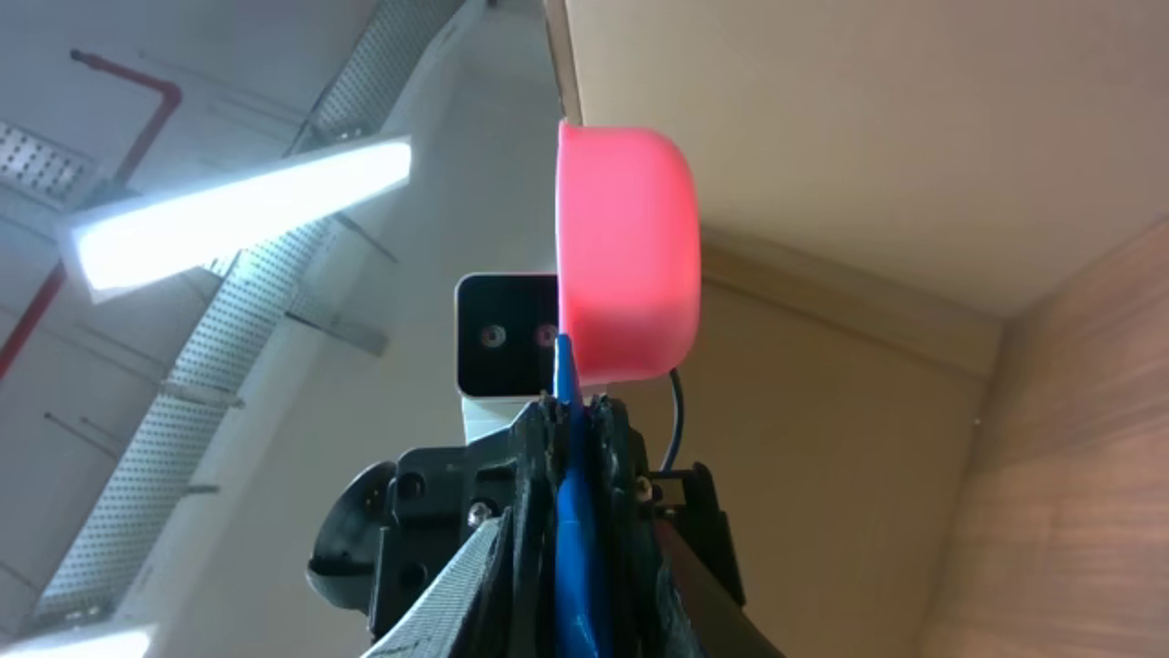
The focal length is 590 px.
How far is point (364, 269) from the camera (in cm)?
245.5
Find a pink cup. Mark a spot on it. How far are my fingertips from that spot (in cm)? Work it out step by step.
Where the fingertips would meet: at (577, 546), depth: about 9.5 cm
Pink cup: at (629, 247), depth: about 14.2 cm
Ahead = object depth - fingertip depth = 14.2 - 9.5 = 4.7 cm
Right of the fingertips: about 1.2 cm
Down from the fingertips: about -5.4 cm
Straight-line distance = sqrt(ahead^2 + right^2 + down^2) = sqrt(4.7^2 + 1.2^2 + (-5.4)^2) = 7.3 cm
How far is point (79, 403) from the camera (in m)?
1.911
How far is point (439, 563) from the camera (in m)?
0.165
